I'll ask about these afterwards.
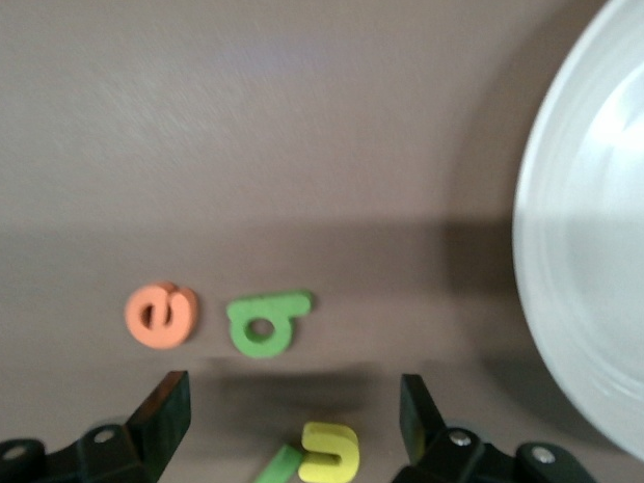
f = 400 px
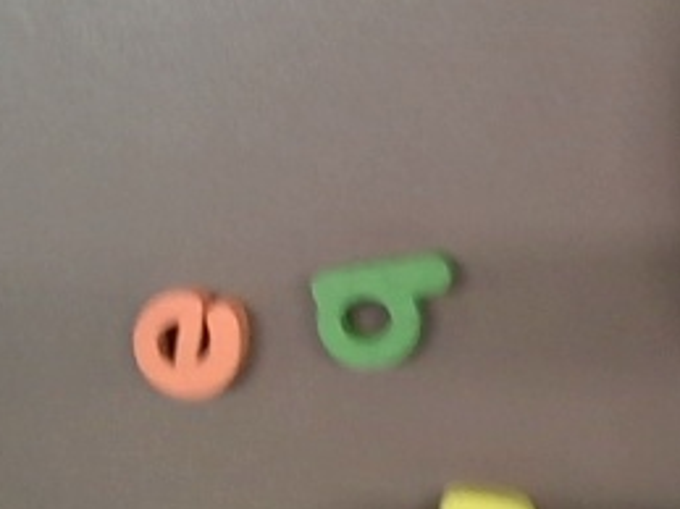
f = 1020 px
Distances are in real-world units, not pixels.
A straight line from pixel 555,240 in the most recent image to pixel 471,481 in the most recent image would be 6.3 centimeters long.
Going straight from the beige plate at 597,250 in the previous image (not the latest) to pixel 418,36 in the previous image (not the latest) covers 10.5 centimeters.
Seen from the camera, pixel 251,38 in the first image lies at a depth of 14.8 centimeters.
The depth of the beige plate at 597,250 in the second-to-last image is 15.1 centimeters.
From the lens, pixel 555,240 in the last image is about 23.4 centimeters away.
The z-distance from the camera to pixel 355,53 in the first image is 14.8 centimeters.
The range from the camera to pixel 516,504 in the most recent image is 23.9 centimeters.
